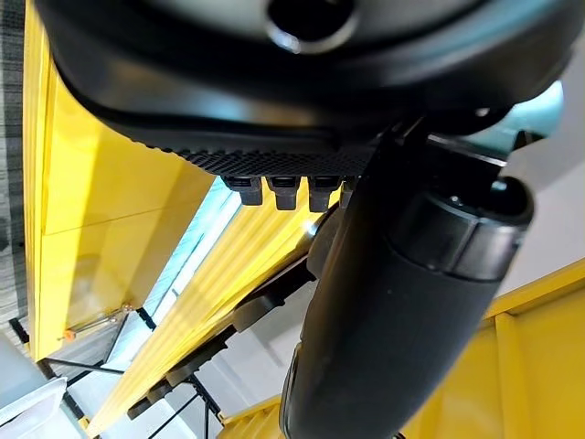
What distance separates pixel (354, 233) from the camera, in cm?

6.9 centimeters from the camera.

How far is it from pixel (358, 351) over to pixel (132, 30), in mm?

About 84 millimeters, straight-line.

